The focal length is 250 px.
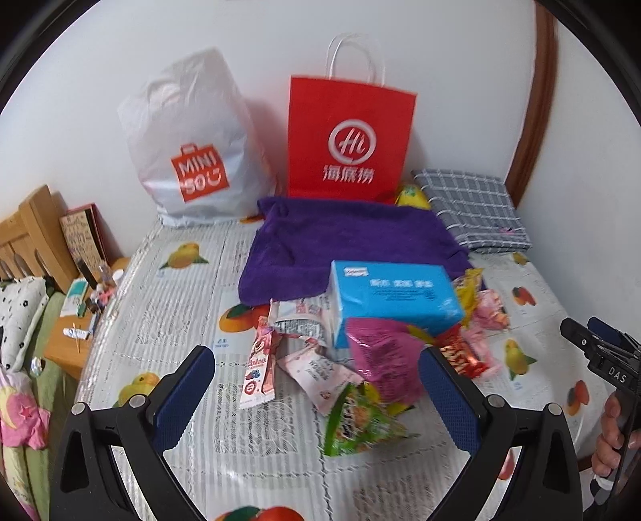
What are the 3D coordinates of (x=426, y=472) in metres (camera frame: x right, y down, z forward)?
(0.108, 0.189, 0.167)

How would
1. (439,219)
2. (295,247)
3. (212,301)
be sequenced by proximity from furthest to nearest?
1. (439,219)
2. (295,247)
3. (212,301)

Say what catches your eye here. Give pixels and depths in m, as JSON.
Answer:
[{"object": "red paper bag", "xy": [349, 140], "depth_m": 0.384}, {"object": "pink stick", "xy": [261, 365], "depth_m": 0.218}, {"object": "magenta packet", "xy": [381, 357], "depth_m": 0.224}, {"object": "blue pack", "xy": [395, 299], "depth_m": 0.254}, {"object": "purple towel", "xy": [341, 241], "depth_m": 0.420}, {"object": "white plastic bag", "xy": [192, 140], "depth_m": 0.308}]

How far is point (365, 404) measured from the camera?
187 mm

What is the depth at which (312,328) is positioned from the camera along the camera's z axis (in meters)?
0.264

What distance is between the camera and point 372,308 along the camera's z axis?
24.5 centimetres

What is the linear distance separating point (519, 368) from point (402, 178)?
49.1cm

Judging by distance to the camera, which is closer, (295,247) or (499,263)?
(295,247)

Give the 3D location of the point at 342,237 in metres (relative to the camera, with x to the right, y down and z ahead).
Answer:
(0.048, -0.071, 0.427)

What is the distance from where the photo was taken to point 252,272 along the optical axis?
309mm

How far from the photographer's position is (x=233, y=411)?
0.208 meters

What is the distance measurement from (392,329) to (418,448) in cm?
12.9

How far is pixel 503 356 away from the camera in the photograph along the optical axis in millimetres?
265

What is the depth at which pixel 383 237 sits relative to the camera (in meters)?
0.440

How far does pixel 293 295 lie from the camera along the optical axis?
31.8 centimetres

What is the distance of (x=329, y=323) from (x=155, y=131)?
39.3 cm

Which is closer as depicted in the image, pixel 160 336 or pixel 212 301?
pixel 160 336

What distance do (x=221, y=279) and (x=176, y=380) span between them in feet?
0.907
